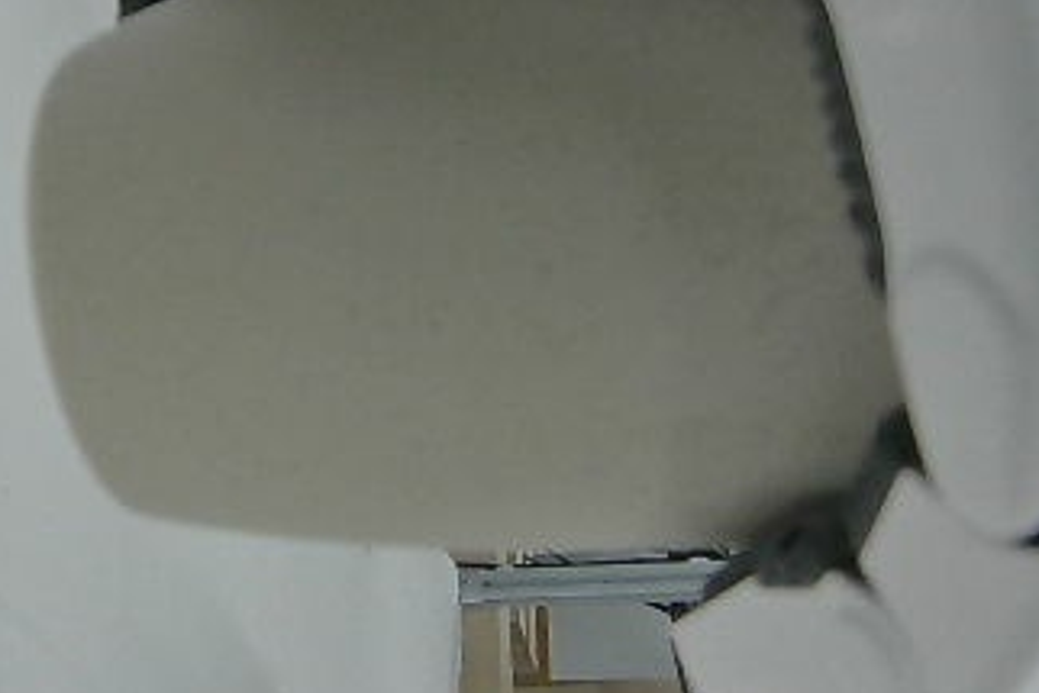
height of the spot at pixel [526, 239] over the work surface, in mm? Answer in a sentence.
It's 207 mm up.

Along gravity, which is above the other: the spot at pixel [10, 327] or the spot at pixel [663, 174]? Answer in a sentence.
It's the spot at pixel [663, 174].

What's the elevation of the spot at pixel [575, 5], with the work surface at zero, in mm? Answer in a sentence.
It's 212 mm up.

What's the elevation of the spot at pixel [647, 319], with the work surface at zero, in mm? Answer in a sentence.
Its height is 216 mm.

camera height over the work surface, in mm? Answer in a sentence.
It's 216 mm up.

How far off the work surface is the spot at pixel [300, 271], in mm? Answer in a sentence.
It's 189 mm up.

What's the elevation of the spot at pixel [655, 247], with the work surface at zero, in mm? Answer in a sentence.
It's 217 mm up.

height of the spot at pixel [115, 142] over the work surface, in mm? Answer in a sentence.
It's 172 mm up.

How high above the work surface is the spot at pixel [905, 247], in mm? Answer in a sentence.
It's 230 mm up.

